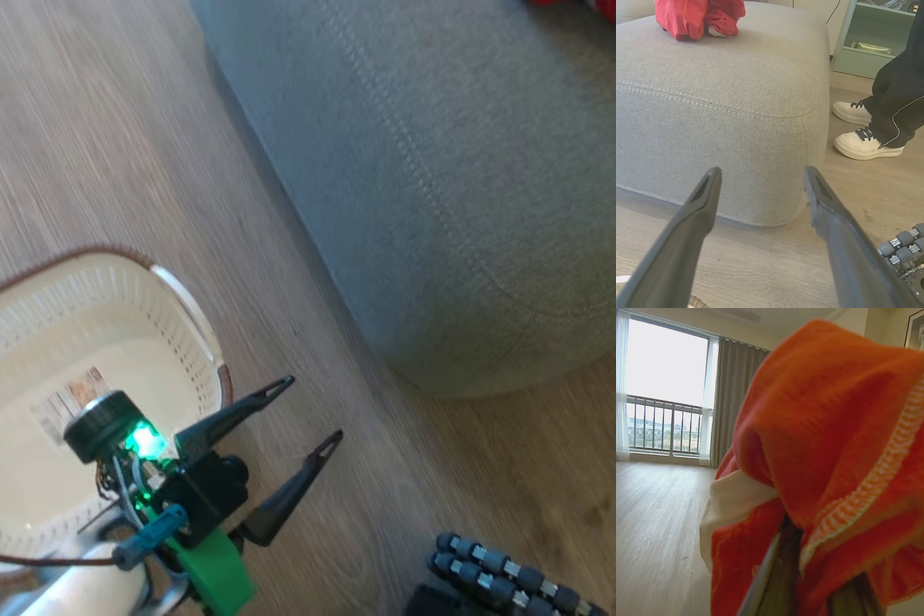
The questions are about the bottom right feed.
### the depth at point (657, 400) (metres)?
I'd say 3.299m.

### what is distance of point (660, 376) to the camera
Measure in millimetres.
Approximately 3254mm.

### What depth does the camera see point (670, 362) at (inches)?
I'd say 127.9in.

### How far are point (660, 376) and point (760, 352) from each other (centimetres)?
My estimate is 147.5cm.

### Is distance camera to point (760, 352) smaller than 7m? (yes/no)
yes

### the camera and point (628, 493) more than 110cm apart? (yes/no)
yes

